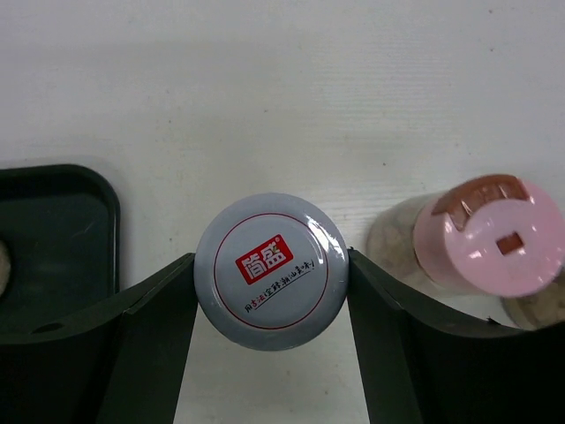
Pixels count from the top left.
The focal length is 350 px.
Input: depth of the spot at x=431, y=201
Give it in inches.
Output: 6.0 inches from the camera.
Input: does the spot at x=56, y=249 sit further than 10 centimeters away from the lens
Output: Yep
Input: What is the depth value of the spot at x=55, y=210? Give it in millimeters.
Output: 247 millimeters from the camera.
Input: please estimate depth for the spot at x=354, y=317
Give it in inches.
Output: The camera is 5.1 inches from the spot at x=354, y=317.
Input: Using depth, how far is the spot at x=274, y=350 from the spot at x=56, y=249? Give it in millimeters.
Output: I get 194 millimeters.
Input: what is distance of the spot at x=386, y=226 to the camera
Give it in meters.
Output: 0.216 meters or so.
